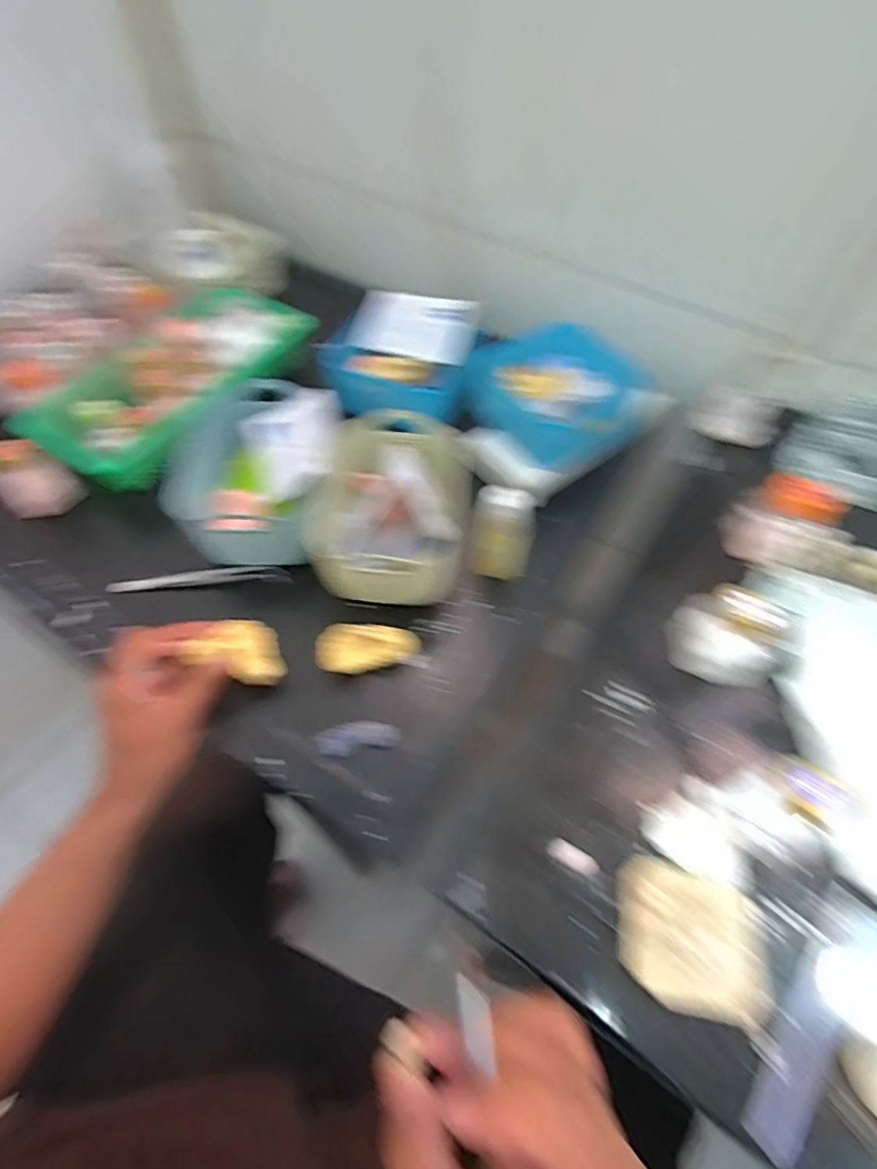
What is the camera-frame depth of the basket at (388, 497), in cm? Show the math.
Edges: (386, 412), (386, 606)
Actual size across the view ≈ 18.2 cm
Size in pixels = 606 - 412 = 194 px
Focal length ≈ 560 px
Distance from the camera = focal length · actual size / size in pixels = 560 · 18.2 / 194 = 52.5 cm
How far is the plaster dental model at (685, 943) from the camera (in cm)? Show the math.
Edges: (630, 858), (757, 1030)
Actual size across the view ≈ 12.4 cm
Size in pixels = √((757 - 630)² + (1030 - 858)²) = 214 px
Distance from the camera = focal length · actual size / size in pixels = 560 · 12.4 / 214 = 32.4 cm
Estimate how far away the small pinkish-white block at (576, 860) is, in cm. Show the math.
Edges: (548, 843), (598, 873)
Actual size across the view ≈ 3.6 cm
Size in pixels = √((598 - 548)² + (873 - 843)²) = 58 px
Distance from the camera = focal length · actual size / size in pixels = 560 · 3.6 / 58 = 34.8 cm
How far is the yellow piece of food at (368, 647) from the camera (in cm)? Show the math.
Edges: (314, 648), (420, 650)
Actual size across the view ≈ 9.0 cm
Size in pixels = √((420 - 314)² + (650 - 648)²) = 106 px
Distance from the camera = focal length · actual size / size in pixels = 560 · 9.0 / 106 = 47.5 cm
